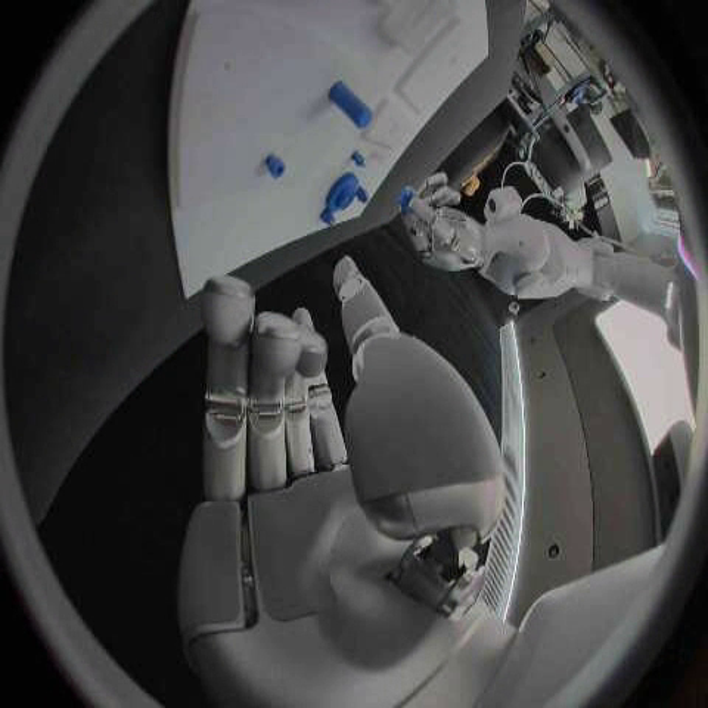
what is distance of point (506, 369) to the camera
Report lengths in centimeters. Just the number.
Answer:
196
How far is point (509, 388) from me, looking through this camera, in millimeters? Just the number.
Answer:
1764
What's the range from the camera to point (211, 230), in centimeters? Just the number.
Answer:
15
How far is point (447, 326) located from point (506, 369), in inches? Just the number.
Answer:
53
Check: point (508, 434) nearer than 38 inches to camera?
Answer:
No.
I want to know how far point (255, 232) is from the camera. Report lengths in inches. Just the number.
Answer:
8
